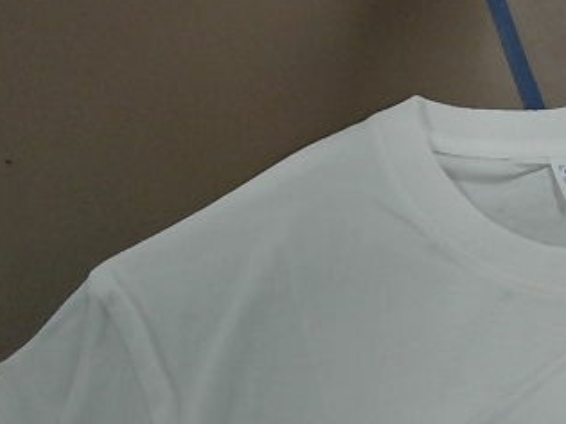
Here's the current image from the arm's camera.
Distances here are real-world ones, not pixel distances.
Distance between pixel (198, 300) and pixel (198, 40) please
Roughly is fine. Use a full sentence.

The segment joining pixel (198, 300) and pixel (198, 40) has a length of 15 centimeters.

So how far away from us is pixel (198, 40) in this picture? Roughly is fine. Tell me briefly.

The distance between the lens and pixel (198, 40) is 46 centimeters.

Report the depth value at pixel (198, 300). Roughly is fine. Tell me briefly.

The distance between the lens and pixel (198, 300) is 41 centimeters.

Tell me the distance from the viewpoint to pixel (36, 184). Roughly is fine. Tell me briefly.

In camera coordinates, pixel (36, 184) has a depth of 45 centimeters.

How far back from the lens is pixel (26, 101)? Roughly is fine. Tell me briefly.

Pixel (26, 101) lies at roughly 47 centimeters from the camera.

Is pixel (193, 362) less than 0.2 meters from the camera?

no

